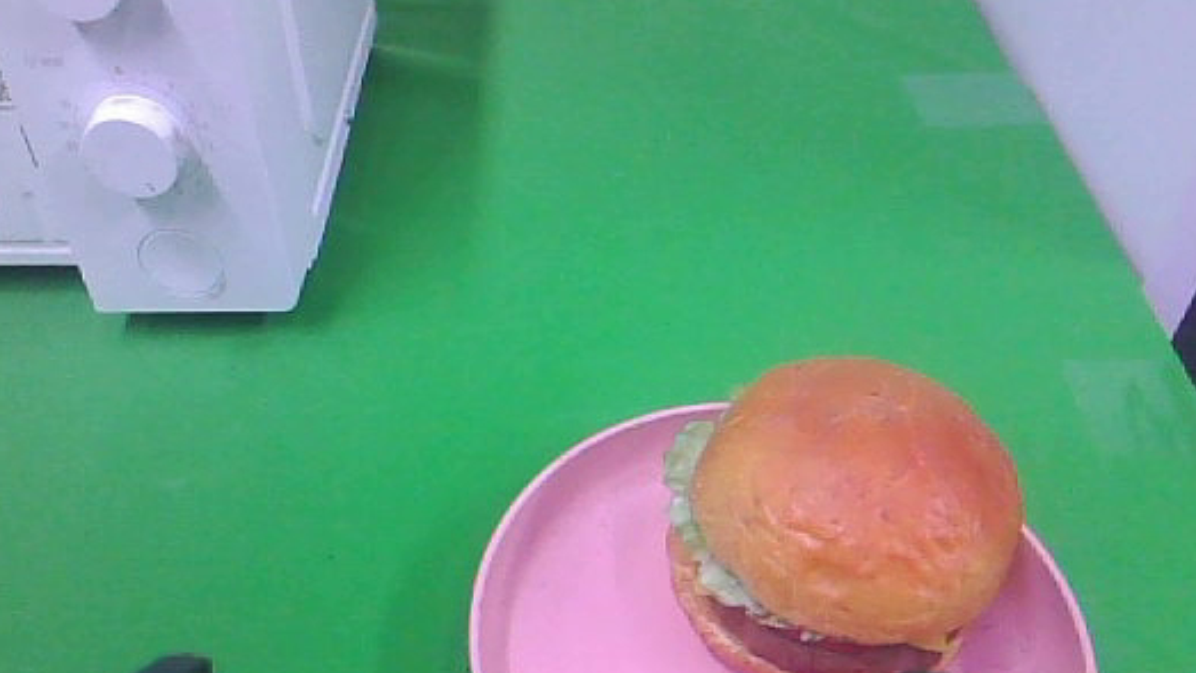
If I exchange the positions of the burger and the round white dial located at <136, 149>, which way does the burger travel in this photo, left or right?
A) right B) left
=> B) left
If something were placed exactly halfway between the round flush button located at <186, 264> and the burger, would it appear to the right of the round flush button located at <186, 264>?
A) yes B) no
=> A) yes
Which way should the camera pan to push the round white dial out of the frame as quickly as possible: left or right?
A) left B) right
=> B) right
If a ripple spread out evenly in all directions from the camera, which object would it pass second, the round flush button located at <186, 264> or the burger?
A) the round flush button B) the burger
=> A) the round flush button
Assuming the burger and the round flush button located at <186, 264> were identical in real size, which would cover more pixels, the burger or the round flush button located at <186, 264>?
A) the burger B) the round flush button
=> A) the burger
